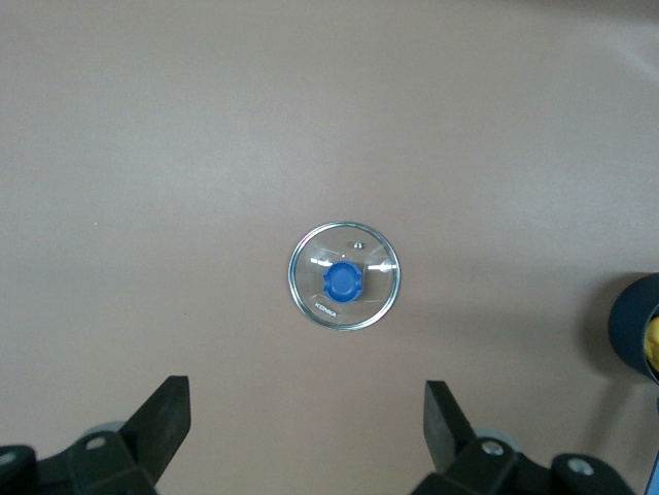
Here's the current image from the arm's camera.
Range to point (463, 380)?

64 cm

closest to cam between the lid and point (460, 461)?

Point (460, 461)

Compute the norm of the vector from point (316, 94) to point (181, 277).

36 cm

